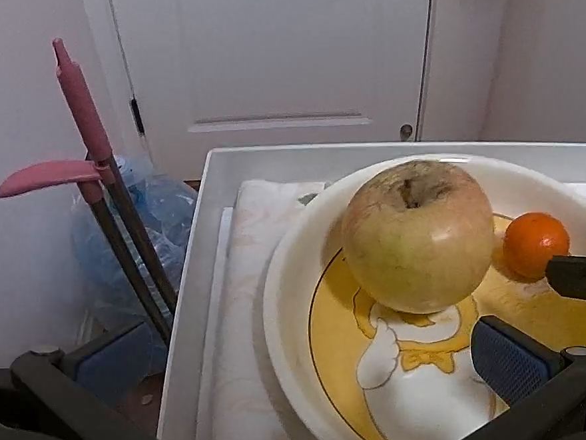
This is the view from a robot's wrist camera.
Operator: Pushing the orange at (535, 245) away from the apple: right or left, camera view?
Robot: Right.
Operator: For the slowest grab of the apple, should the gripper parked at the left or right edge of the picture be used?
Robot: Left.
